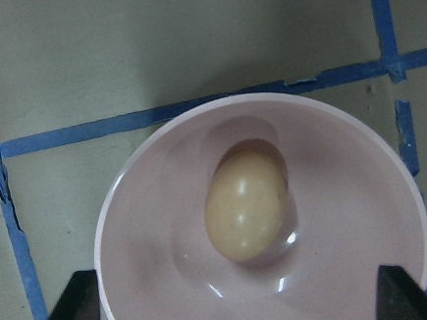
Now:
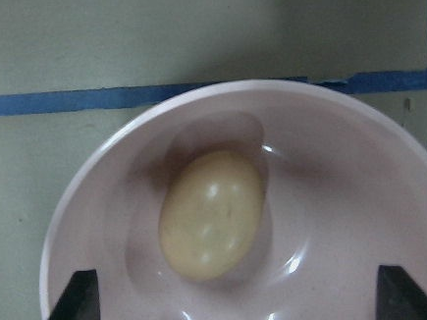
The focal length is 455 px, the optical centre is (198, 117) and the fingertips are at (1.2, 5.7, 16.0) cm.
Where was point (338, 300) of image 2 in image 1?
[336, 260]
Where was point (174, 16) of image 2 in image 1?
[167, 49]
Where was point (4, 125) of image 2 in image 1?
[45, 157]
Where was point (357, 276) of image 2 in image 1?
[348, 239]
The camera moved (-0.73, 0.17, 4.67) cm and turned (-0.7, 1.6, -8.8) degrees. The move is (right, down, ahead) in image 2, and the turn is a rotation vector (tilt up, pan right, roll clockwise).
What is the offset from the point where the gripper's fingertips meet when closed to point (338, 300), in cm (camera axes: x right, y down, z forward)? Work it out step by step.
Match in image 1: (336, 260)
Lens distortion: small
Corrected for the turn = (336, 260) rotated by (0.7, -1.6, 8.8) degrees = (299, 271)
Shift in x = 299 - 338 = -39 px
Pixels from centre = 299 - 198 = 101 px
Depth = (focal length * move right - pixels from centre * move ahead) / shift = (455 * (-0.73) - 101 * 4.67) / (-39) = (-332.15 - 471.67) / (-39) = -803.82 / (-39) = 20.6 cm
Right of the camera = (x - centre x) * depth / focal length = (338 - 198) * 20.6 / 455 = 6.3 cm
Down from the camera = (y - centre y) * depth / focal length = (300 - 117) * 20.6 / 455 = 8.3 cm
Offset = (right, down, depth) - fingertips = (6.3, 8.3, 20.6) - (1.2, 5.7, 16.0) = (5.1, 2.6, 4.6) cm
If I closed now, would that point be between the fingertips? no
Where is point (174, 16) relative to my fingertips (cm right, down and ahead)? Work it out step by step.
Match in image 1: (167, 49)
Lens distortion: small
Corrected for the turn = (167, 49) rotated by (0.7, -1.6, 8.8) degrees = (165, 38)
Shift in y = 38 - 16 = 22 px
Pixels from centre = 38 - 117 = -79 px
Depth = (focal length * move down - pixels from centre * move ahead) / shift = (455 * 0.17 - (-79) * 4.67) / 22 = (77.35 - (-368.93)) / 22 = 446.28 / 22 = 20.3 cm
Right of the camera = (x - centre x) * depth / focal length = (174 - 198) * 20.3 / 455 = -1.1 cm
Down from the camera = (y - centre y) * depth / focal length = (16 - 117) * 20.3 / 455 = -4.5 cm
Offset = (right, down, depth) - fingertips = (-1.1, -4.5, 20.3) - (1.2, 5.7, 16.0) = (-2.3, -10.2, 4.3) cm
If I closed now, would that point be between the fingertips? no
